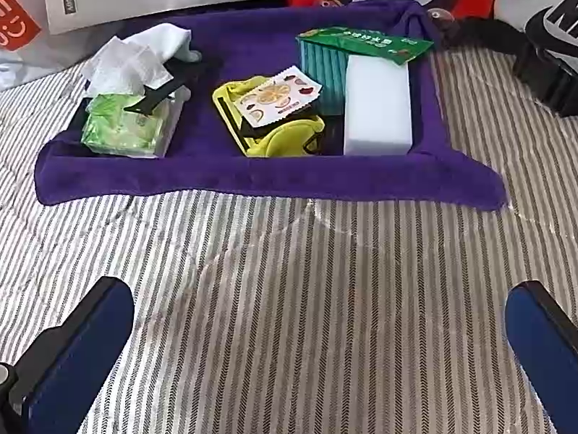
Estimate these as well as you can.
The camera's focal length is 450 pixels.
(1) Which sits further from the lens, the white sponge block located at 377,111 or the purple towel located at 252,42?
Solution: the purple towel
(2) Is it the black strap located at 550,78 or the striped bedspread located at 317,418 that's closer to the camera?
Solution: the striped bedspread
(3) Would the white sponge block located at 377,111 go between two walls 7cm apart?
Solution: yes
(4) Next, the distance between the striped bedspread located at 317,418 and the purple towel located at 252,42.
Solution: 37cm
